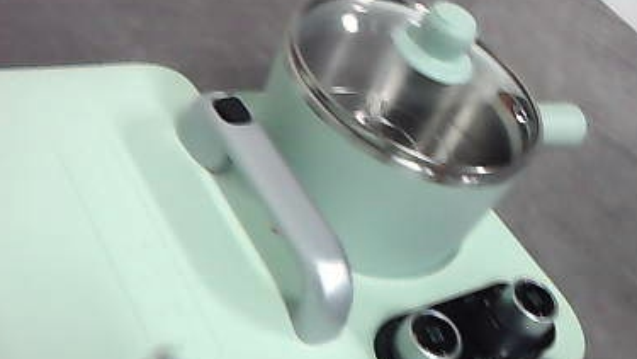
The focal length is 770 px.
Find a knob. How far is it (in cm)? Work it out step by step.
Pixel: (425, 339)
Endpoints: (393, 345), (461, 345)
Apparent span = 461 - 393 = 68 px
Real span ≈ 3.6 cm
Depth = focal length × real span / apparent span = 770 × 3.6 / 68 = 40.8 cm
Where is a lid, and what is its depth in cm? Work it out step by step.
Pixel: (398, 74)
Endpoints: (308, 3), (522, 154)
Apparent span = √((522 - 308)² + (154 - 3)²) = 262 px
Real span ≈ 15.0 cm
Depth = focal length × real span / apparent span = 770 × 15.0 / 262 = 44.1 cm
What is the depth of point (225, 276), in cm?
35.6
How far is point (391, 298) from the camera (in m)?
0.433
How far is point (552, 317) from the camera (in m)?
0.449
